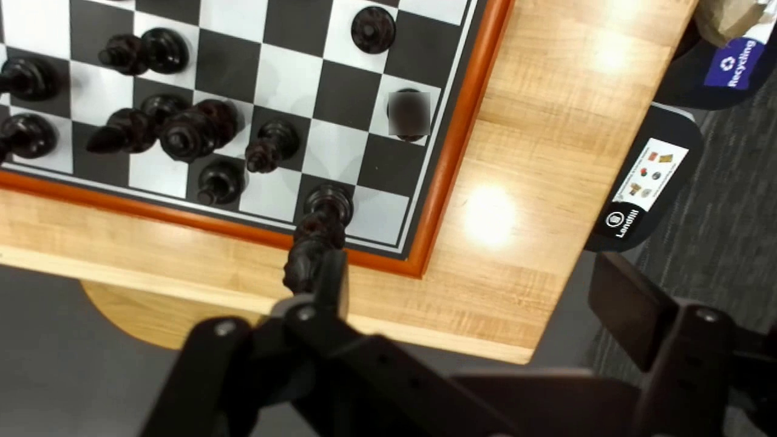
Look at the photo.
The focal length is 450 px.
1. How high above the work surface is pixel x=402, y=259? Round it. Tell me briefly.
Its height is 2 cm.
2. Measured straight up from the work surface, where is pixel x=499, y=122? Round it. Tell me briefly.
It's 0 cm up.
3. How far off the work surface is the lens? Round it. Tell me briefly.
It's 32 cm up.
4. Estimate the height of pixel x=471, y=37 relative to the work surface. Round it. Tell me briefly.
Its height is 2 cm.
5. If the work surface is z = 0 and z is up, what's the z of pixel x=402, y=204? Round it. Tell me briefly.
Its height is 2 cm.
